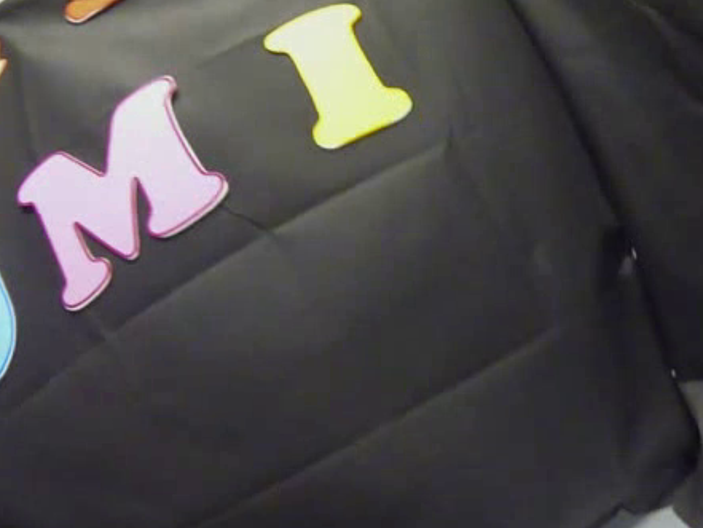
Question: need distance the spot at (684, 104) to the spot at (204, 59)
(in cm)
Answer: roughly 77.2 centimeters

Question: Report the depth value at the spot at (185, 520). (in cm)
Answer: roughly 81.4 centimeters

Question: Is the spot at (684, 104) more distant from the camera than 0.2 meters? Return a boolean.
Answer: true

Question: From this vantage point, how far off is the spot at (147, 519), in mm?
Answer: roughly 822 millimeters

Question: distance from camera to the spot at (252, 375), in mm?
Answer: roughly 812 millimeters

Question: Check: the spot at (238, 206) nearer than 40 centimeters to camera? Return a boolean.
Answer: false

